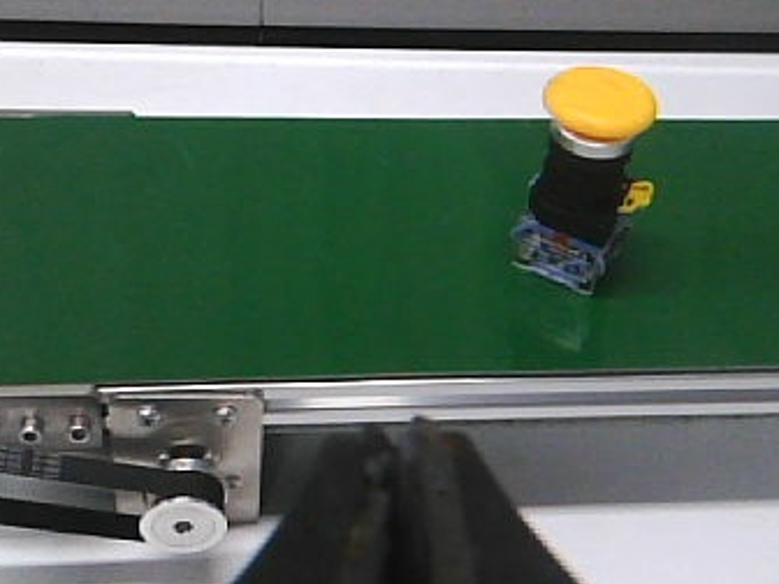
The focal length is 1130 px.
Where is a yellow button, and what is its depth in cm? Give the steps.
Pixel: (601, 103)
Edge pixels: (545, 104), (657, 104)
Size in the image = 657 - 545 = 112 px
Actual size ≈ 3.8 cm
Depth = focal length * actual size / size in the image = 1130 * 3.8 / 112 = 38.3 cm
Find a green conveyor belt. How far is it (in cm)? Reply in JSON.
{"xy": [79, 251], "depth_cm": 40.7}
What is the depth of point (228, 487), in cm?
39.3
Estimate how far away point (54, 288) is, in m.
0.39
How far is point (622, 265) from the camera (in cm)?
42.2
